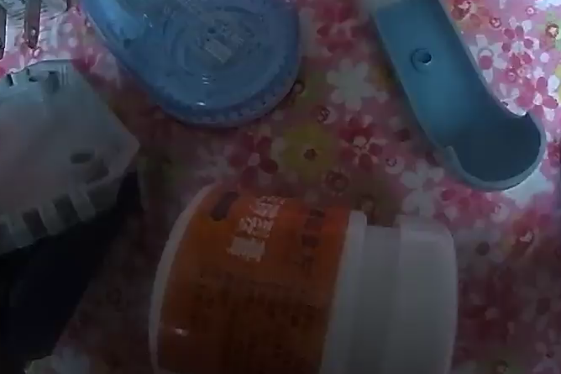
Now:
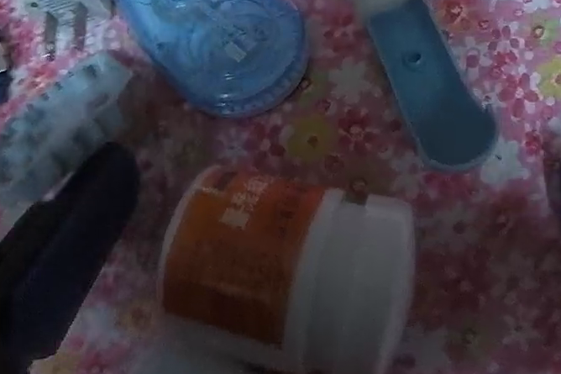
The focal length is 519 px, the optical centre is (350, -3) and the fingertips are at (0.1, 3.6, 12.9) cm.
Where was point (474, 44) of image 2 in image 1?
[487, 44]
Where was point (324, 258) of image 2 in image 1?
[360, 294]
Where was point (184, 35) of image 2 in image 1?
[155, 30]
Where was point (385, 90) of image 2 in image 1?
[393, 95]
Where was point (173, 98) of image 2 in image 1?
[142, 105]
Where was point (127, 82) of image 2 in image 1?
[87, 85]
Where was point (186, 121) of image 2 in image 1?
[159, 132]
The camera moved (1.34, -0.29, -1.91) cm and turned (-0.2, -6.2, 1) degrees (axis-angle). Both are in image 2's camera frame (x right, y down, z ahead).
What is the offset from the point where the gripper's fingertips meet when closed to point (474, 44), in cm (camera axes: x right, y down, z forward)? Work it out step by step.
In image 1: (487, 44)
Lens distortion: small
With the camera's turn undone = (487, 44) rotated by (0.2, 6.2, -1) degrees = (550, 41)
Shift in x = 550 - 474 = 76 px
Pixels from centre = 550 - 350 = 200 px
Depth = (focal length * move right - pixels from centre * move ahead) / shift = (519 * 1.34 - 200 * (-1.91)) / 76 = (695.46 - (-382)) / 76 = 1077.46 / 76 = 14.2 cm
Right of the camera = (x - centre x) * depth / focal length = (474 - 350) * 14.2 / 519 = 3.4 cm
Down from the camera = (y - centre y) * depth / focal length = (44 - (-3)) * 14.2 / 519 = 1.3 cm
From the fingertips = (right, down, depth) - fingertips = (3.4, 1.3, 14.2) - (0.1, 3.6, 12.9) = (3.3, -2.3, 1.3) cm
Between the fingers? no
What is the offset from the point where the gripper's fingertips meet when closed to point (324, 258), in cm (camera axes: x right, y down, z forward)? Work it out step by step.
In image 1: (360, 294)
Lens distortion: noticeable, but triangulation still works here
With the camera's turn undone = (360, 294) rotated by (0.2, 6.2, -1) degrees = (422, 293)
Shift in x = 422 - 324 = 98 px
Pixels from centre = 422 - 350 = 72 px
Depth = (focal length * move right - pixels from centre * move ahead) / shift = (519 * 1.34 - 72 * (-1.91)) / 98 = (695.46 - (-137.52)) / 98 = 832.98 / 98 = 8.5 cm
Right of the camera ≈ -0.5 cm
Down from the camera ≈ 4.7 cm
From the fingertips = (right, down, depth) - fingertips = (-0.5, 4.7, 8.5) - (0.1, 3.6, 12.9) = (-0.6, 1.1, -4.4) cm
Between the fingers? maybe
